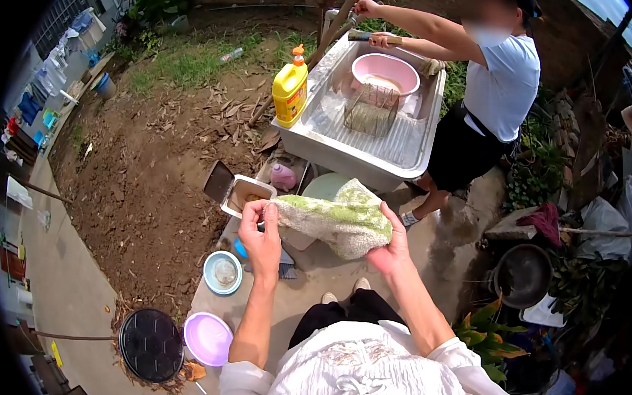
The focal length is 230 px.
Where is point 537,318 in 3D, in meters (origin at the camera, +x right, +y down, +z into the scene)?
(1.449, 0.796, 0.812)

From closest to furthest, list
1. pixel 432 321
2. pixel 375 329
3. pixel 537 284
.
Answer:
pixel 432 321
pixel 375 329
pixel 537 284

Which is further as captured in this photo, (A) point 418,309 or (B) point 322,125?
(B) point 322,125

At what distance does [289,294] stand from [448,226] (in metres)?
1.229

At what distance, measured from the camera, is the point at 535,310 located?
0.863m

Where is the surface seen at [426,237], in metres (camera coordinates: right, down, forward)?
(0.785, 0.282, 1.486)

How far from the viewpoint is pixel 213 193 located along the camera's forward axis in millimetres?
1038

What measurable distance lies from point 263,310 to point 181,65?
303.4 cm

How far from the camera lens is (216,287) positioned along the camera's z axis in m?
1.280

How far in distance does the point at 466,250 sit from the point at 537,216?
2.001ft

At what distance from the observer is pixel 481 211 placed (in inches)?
59.81

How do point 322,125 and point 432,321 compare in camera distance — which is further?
point 322,125

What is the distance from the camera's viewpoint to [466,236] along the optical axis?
145.7 cm

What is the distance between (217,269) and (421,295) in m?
1.353

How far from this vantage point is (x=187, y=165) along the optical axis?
1694mm

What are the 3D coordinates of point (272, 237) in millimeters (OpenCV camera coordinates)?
(-66, 60, 341)

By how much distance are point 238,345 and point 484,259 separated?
1.800m

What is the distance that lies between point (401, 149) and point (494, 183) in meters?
1.488

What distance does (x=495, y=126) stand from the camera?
1.939ft

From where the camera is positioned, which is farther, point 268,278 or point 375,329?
point 375,329

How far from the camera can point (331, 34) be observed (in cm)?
75.5

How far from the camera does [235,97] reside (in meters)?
1.977

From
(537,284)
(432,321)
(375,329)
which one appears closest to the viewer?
(432,321)
